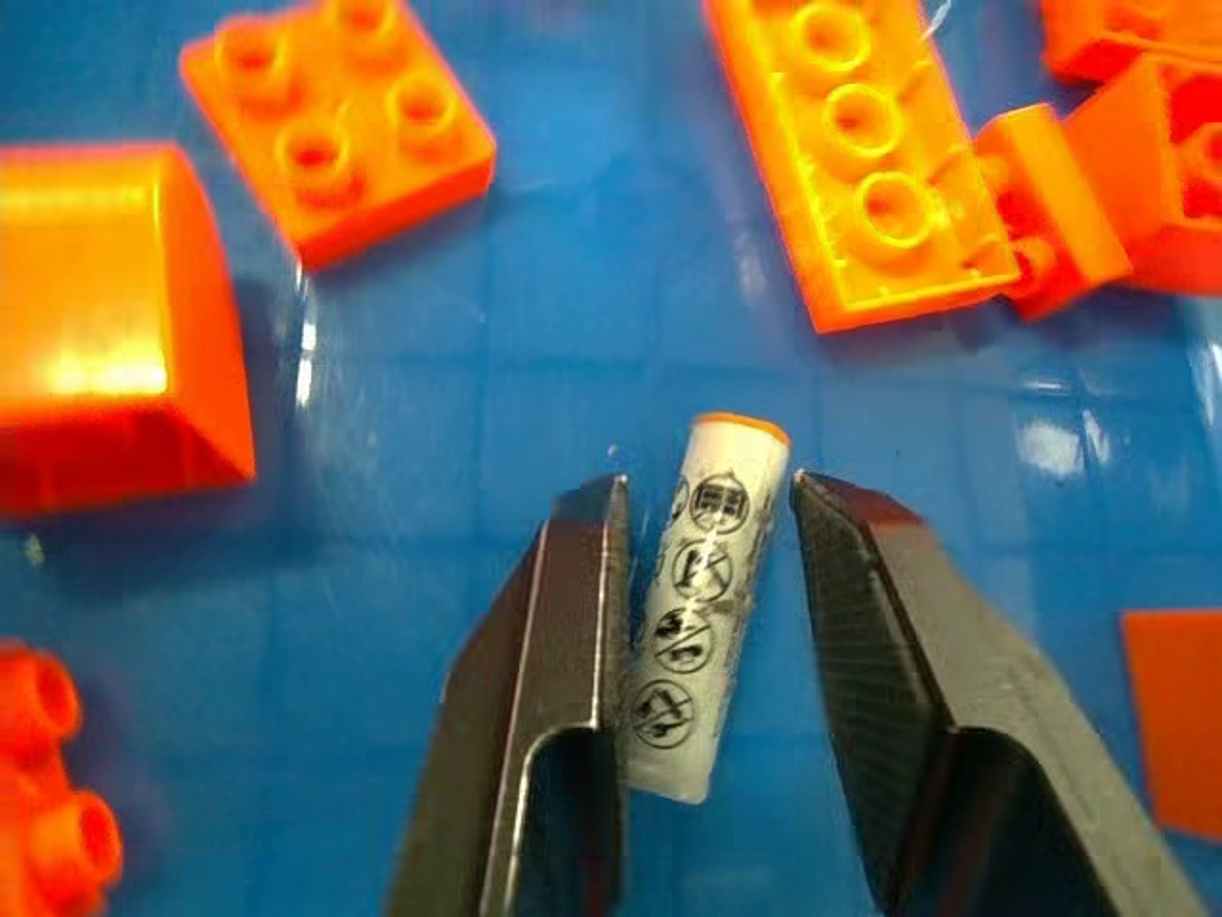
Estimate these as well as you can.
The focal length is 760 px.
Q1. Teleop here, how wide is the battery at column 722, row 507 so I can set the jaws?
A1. 1.3 centimetres.

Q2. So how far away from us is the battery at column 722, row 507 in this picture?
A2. 9.7 centimetres.

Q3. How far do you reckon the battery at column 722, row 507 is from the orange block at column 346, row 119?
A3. 7.4 centimetres.

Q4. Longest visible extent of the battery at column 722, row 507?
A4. 4.9 centimetres.

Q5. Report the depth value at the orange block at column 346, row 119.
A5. 10.3 centimetres.

